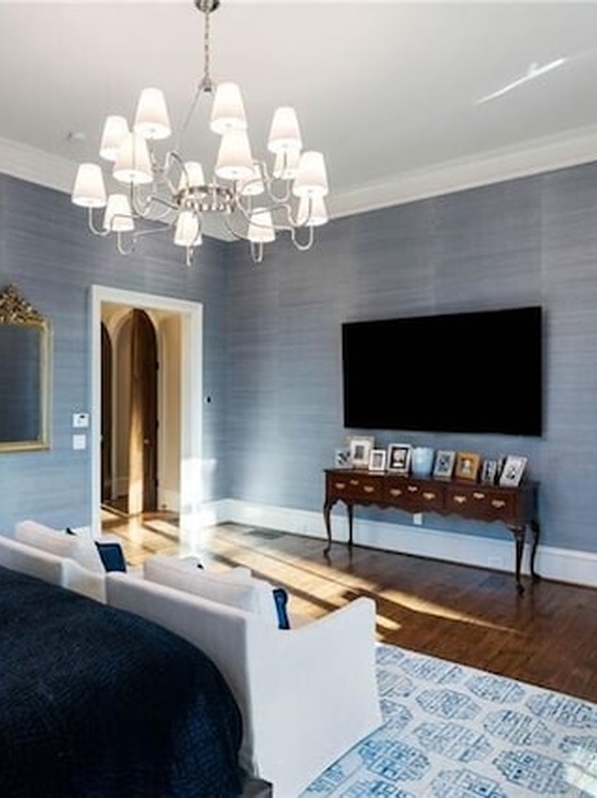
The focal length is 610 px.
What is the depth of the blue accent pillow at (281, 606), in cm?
235.2
